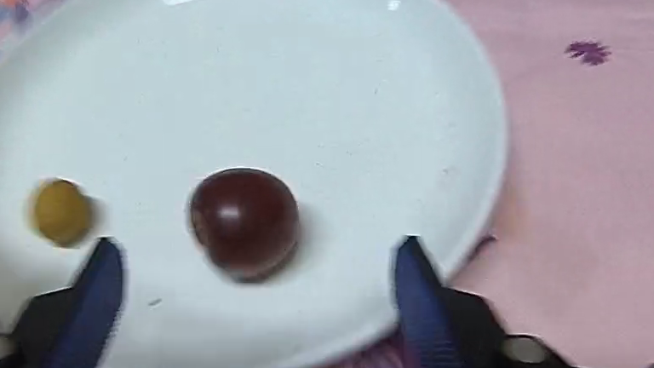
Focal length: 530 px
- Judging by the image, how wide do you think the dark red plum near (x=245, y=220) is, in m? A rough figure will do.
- I'd put it at 0.04 meters.
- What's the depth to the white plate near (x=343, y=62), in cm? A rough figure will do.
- Its depth is about 26 centimeters.
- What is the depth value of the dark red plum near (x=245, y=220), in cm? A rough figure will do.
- Close to 17 centimeters.
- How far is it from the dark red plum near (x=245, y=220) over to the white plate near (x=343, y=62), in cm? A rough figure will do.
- It's about 12 centimeters.
